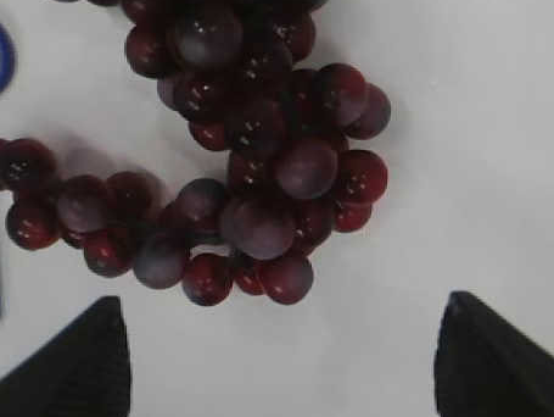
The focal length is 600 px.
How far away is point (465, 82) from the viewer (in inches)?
8.51

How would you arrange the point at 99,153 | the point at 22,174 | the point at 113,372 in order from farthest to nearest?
the point at 99,153 → the point at 22,174 → the point at 113,372

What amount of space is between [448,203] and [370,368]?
73 mm

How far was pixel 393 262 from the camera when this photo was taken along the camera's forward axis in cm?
23.1

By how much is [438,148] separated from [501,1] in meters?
0.056

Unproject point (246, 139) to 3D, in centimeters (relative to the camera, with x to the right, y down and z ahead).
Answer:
(-0.9, -1.9, 16.7)

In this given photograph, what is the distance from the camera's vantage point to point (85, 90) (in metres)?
0.226

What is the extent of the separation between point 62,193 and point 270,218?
7.4 cm

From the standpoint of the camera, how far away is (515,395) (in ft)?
0.281

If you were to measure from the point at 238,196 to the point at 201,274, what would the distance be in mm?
39

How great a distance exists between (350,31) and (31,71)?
12.0 cm

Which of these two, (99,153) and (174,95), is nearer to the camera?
(174,95)

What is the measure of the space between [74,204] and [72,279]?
0.180ft

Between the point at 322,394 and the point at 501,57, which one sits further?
the point at 322,394

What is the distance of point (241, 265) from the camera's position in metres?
0.211

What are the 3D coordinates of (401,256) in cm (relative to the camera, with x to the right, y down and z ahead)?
(4.8, 1.8, 23.0)

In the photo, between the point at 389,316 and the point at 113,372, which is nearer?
the point at 113,372

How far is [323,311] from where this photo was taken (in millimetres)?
237

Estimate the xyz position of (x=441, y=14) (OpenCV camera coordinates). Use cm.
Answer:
(5.9, -7.0, 21.2)

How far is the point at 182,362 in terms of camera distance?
0.244m

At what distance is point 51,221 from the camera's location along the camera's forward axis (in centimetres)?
20.7

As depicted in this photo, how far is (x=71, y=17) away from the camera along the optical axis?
0.221m

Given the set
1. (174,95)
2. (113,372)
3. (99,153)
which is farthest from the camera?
(99,153)
